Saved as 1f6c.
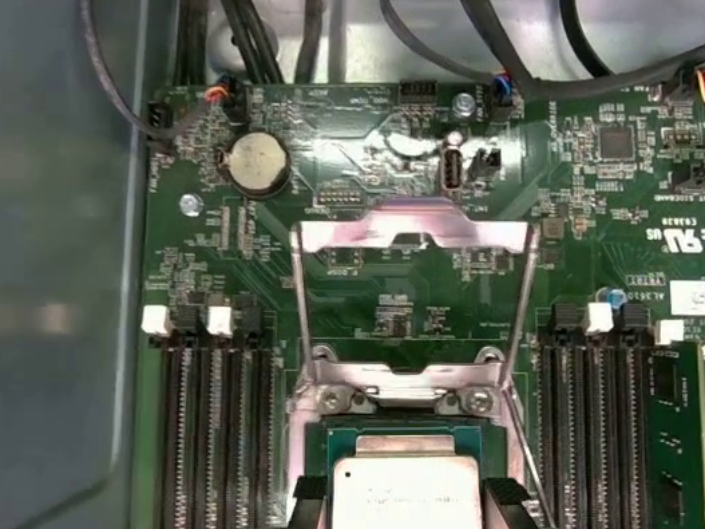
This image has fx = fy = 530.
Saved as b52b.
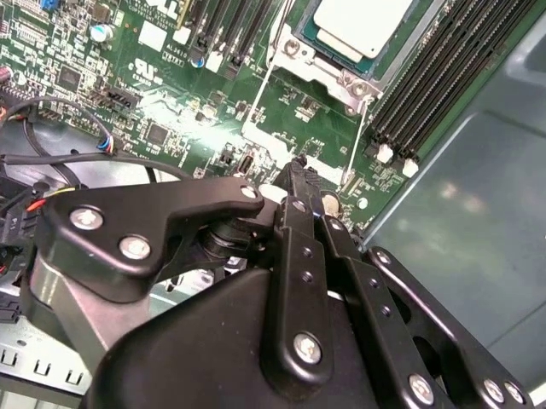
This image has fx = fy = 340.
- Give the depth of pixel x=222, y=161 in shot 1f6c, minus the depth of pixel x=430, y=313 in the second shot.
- 78mm
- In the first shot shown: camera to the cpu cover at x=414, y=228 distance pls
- 132mm
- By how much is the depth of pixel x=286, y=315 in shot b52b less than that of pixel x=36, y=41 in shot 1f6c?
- 66mm
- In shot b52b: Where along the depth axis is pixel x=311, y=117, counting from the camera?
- 213mm
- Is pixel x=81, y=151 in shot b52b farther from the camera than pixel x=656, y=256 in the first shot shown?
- Yes
